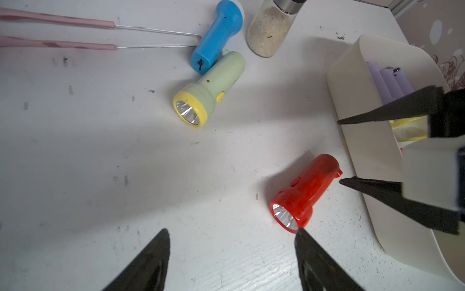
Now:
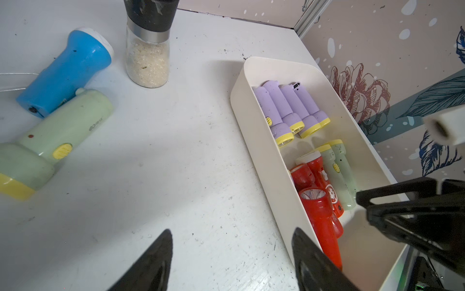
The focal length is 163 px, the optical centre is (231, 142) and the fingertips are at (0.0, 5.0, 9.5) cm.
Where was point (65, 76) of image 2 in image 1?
[219, 38]
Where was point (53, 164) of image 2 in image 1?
[214, 106]
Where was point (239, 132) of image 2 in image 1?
[333, 109]
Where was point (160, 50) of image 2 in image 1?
[285, 21]
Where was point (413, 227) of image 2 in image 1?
out of view
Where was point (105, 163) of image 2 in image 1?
[236, 114]
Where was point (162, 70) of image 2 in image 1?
[280, 41]
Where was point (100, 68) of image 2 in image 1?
[233, 35]
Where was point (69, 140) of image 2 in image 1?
[224, 90]
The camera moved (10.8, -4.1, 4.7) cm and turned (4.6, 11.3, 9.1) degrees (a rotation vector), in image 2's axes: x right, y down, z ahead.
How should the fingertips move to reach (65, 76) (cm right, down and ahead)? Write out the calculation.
In image 1: (219, 38)
Lens distortion: small
Without the rotation = (219, 38) rotated by (-4.6, -11.3, -9.1) degrees = (172, 57)
Disparity in x = 172 - 65 = 107 px
Pixels from centre = 172 - 231 = -59 px
Depth = (focal length * move right - pixels from centre * move ahead) / disparity = (163 * 10.8 - (-59) * 4.7) / 107 = (1760.4 - (-277.3)) / 107 = 2037.7 / 107 = 19.0 cm
Right of the camera ~ -19.3 cm
Down from the camera ~ -7.3 cm
From the fingertips = (right, down, depth) - fingertips = (-19.3, -7.3, 19.0) - (0.0, 5.0, 9.5) = (-19.3, -12.3, 9.5) cm
Between the fingers? no
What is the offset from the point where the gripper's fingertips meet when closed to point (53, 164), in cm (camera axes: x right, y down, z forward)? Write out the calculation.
In image 1: (214, 106)
Lens distortion: small
Without the rotation = (214, 106) rotated by (-4.6, -11.3, -9.1) degrees = (176, 124)
Disparity in x = 176 - 53 = 123 px
Pixels from centre = 176 - 231 = -55 px
Depth = (focal length * move right - pixels from centre * move ahead) / disparity = (163 * 10.8 - (-55) * 4.7) / 123 = (1760.4 - (-258.5)) / 123 = 2018.9 / 123 = 16.4 cm
Right of the camera = (x - centre x) * depth / focal length = (53 - 231) * 16.4 / 163 = -17.9 cm
Down from the camera = (y - centre y) * depth / focal length = (164 - 142) * 16.4 / 163 = 2.2 cm
From the fingertips = (right, down, depth) - fingertips = (-17.9, 2.2, 16.4) - (0.0, 5.0, 9.5) = (-17.9, -2.8, 6.9) cm
Between the fingers? no
